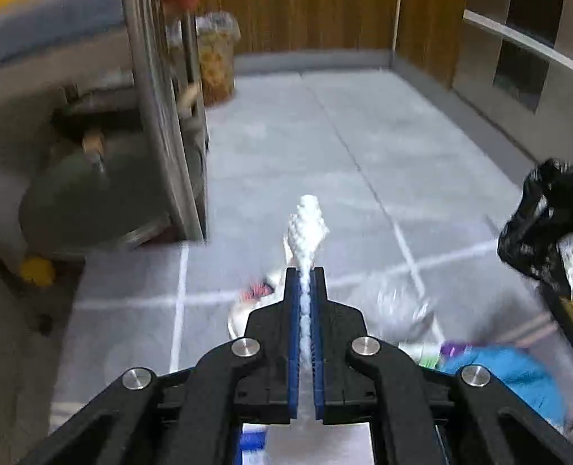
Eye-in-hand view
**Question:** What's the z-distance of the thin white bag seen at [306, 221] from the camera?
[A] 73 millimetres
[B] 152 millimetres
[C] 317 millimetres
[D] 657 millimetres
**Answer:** [B] 152 millimetres

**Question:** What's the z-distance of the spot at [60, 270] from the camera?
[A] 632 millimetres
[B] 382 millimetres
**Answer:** [B] 382 millimetres

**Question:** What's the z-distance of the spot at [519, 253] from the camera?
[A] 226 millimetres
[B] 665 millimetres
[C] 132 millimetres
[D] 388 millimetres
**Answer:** [A] 226 millimetres

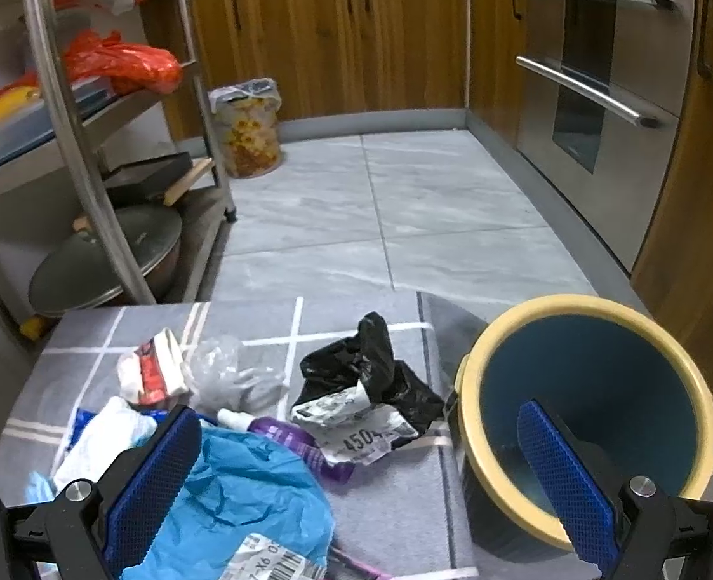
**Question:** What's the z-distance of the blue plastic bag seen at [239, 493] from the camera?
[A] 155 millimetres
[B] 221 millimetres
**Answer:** [B] 221 millimetres

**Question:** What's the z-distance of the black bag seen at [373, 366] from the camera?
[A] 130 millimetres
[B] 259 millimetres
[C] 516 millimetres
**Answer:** [B] 259 millimetres

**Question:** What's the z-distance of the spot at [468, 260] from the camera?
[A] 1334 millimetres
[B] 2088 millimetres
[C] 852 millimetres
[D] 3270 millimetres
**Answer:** [C] 852 millimetres

